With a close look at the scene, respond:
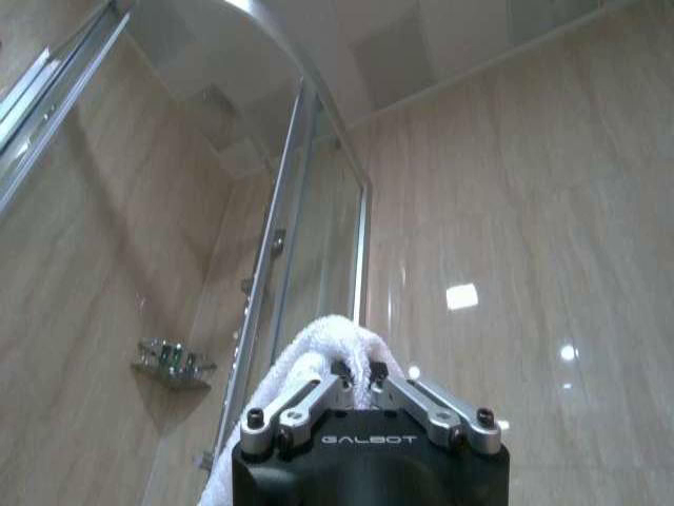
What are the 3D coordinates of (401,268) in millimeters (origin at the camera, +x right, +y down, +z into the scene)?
(216, 29, 1211)

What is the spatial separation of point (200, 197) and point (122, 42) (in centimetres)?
59.0

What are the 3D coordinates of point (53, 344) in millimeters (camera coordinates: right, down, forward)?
(-929, 212, 1110)

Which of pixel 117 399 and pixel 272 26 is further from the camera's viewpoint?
pixel 117 399

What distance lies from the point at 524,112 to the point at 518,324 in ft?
2.116

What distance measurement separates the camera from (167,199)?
5.215 feet

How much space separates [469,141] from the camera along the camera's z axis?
4.334ft

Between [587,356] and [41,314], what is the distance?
5.198 feet

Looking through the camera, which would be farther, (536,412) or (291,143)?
(291,143)

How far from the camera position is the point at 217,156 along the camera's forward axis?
1887 mm

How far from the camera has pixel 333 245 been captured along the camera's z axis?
1161 millimetres

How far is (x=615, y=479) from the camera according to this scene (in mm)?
725

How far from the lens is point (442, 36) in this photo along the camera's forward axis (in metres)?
1.403

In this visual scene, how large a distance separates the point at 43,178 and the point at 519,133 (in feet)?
5.436

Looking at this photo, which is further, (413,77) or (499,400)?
(413,77)

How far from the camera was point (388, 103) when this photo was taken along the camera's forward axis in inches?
63.24

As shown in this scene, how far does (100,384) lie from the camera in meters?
1.217

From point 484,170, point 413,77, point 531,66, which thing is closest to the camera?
point 484,170

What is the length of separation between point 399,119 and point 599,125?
29.33 inches

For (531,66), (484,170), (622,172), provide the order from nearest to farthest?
(622,172) < (484,170) < (531,66)

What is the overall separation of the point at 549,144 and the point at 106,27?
145.8cm

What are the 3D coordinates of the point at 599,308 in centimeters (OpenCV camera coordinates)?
(66.4, 9.9, 87.7)

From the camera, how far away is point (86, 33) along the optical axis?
105.1 centimetres
